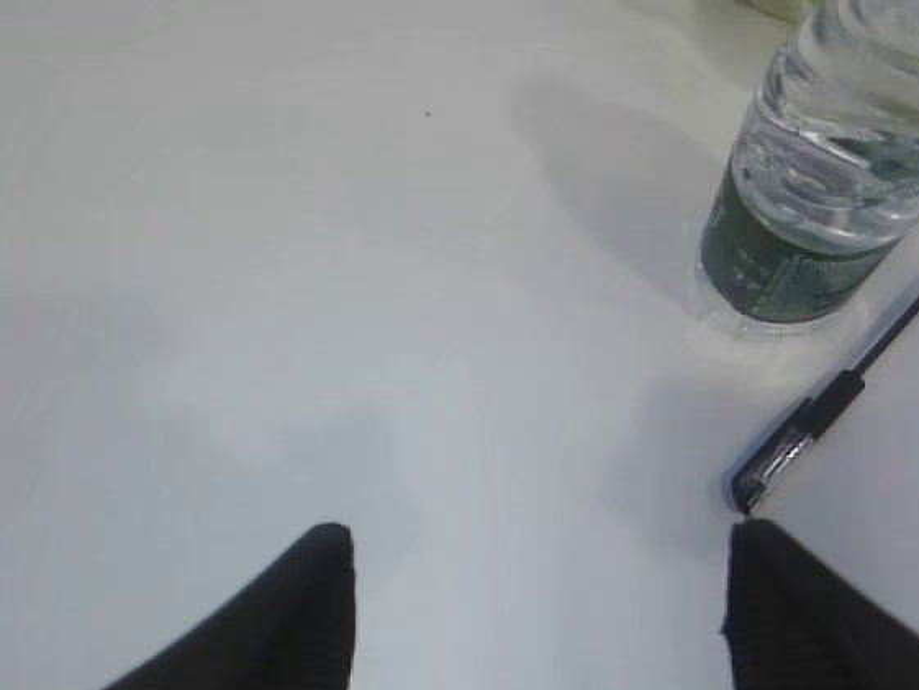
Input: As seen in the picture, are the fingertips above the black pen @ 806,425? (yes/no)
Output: No.
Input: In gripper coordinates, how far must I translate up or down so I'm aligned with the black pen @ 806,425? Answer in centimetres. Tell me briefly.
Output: You'd move 5.5cm down.
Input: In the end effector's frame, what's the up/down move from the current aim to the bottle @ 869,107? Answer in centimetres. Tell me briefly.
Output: Estimate: 6.1cm up.
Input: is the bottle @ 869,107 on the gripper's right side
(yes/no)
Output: Yes.
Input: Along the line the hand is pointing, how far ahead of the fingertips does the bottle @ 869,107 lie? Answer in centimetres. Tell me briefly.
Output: Something like 10.4cm.
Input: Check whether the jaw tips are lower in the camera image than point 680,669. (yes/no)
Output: No.
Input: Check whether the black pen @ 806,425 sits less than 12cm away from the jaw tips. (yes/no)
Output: No.
